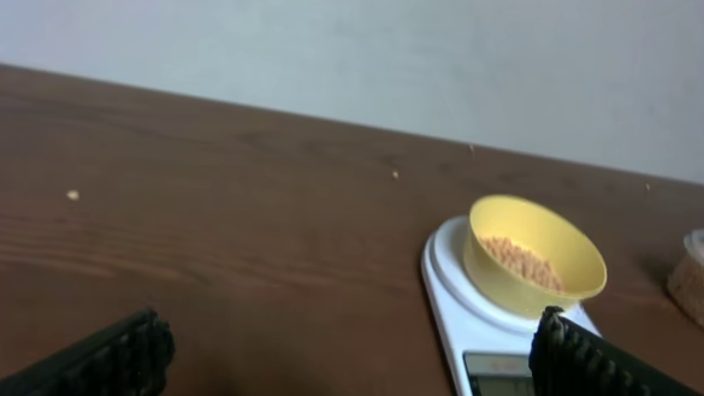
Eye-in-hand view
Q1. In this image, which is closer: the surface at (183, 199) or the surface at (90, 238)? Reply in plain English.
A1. Of the surface at (183, 199) and the surface at (90, 238), the one in front from the camera's view is the surface at (90, 238).

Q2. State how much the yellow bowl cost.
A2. Can't tell from the photo.

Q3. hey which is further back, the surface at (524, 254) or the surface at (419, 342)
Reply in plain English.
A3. Of the surface at (524, 254) and the surface at (419, 342), the more remote from the camera is the surface at (524, 254).

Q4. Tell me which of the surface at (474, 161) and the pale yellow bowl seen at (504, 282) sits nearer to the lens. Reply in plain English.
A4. In the comparison between the surface at (474, 161) and the pale yellow bowl seen at (504, 282), the closer to the camera is the pale yellow bowl seen at (504, 282).

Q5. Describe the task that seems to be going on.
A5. Small tan pieces in a yellow bowl seem to be getting weighed on a scale.

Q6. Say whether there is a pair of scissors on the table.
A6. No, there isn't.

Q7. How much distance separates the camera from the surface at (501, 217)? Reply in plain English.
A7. The range from the camera to the surface at (501, 217) is 37.8 centimetres.

